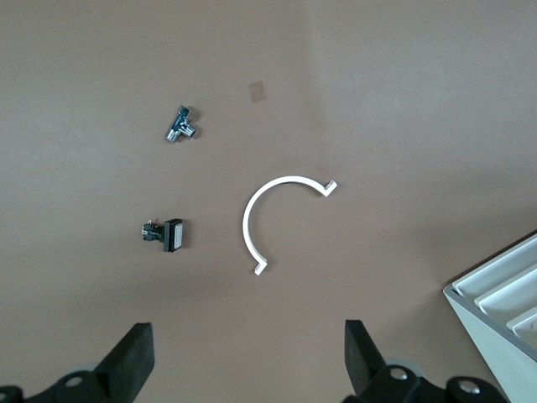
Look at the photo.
(1) How far away along the pointing direction is the white curved clip @ 257,201 from the gripper fingertips?
[1] 380 millimeters
[2] 589 millimeters
Solution: 1
(2) Which vertical way does the arm shift, in its camera's picture, to aim straight at the white curved clip @ 257,201?
[1] up
[2] down
Solution: 1
